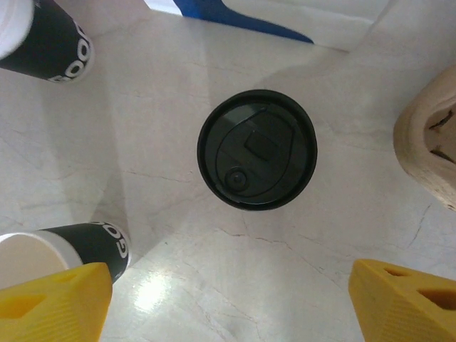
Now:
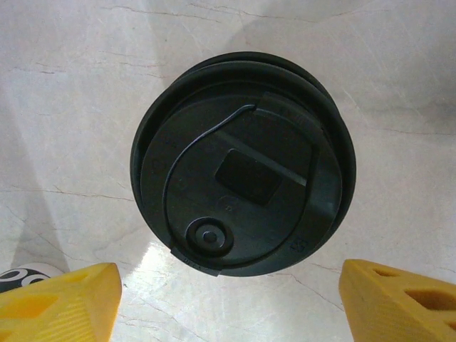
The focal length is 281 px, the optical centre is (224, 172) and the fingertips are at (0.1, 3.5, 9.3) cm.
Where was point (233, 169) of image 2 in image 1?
[253, 141]
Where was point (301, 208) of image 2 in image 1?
[286, 164]
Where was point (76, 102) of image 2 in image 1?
[154, 115]
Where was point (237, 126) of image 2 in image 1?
[257, 118]
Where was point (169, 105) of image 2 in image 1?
[222, 110]
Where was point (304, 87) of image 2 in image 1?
[292, 106]
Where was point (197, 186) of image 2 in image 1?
[234, 149]
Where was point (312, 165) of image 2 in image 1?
[292, 141]
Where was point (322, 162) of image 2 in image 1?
[297, 139]
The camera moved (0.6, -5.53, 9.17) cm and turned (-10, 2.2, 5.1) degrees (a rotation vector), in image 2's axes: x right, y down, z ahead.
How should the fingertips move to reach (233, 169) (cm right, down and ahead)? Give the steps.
Match in image 1: (253, 141)
Lens distortion: small
With the camera's turn undone = (253, 141) rotated by (10, -2.2, -5.1) degrees = (238, 88)
Shift in y = 88 - 169 = -81 px
Pixels from centre = 88 - 172 = -84 px
Depth = (focal length * move down - pixels from centre * move ahead) / shift = (281 * (-5.53) - (-84) * 9.17) / (-81) = (-1553.93 - (-770.28)) / (-81) = -783.65 / (-81) = 9.7 cm
Right of the camera = (x - centre x) * depth / focal length = (233 - 224) * 9.7 / 281 = 0.3 cm
Down from the camera = (y - centre y) * depth / focal length = (169 - 172) * 9.7 / 281 = -0.1 cm
From the fingertips = (right, down, depth) - fingertips = (0.3, -0.1, 9.7) - (0.1, 3.5, 9.3) = (0.2, -3.6, 0.4) cm
Would the fingertips close on that exact spot? no
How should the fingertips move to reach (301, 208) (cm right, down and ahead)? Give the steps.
Match in image 1: (286, 164)
Lens distortion: small
With the camera's turn undone = (286, 164) rotated by (10, -2.2, -5.1) degrees = (273, 109)
Shift in y = 109 - 208 = -99 px
Pixels from centre = 109 - 172 = -63 px
Depth = (focal length * move down - pixels from centre * move ahead) / shift = (281 * (-5.53) - (-63) * 9.17) / (-99) = (-1553.93 - (-577.71)) / (-99) = -976.22 / (-99) = 9.9 cm
Right of the camera = (x - centre x) * depth / focal length = (301 - 224) * 9.9 / 281 = 2.7 cm
Down from the camera = (y - centre y) * depth / focal length = (208 - 172) * 9.9 / 281 = 1.3 cm
From the fingertips = (right, down, depth) - fingertips = (2.7, 1.3, 9.9) - (0.1, 3.5, 9.3) = (2.6, -2.2, 0.6) cm
Would the fingertips close on that exact spot? maybe
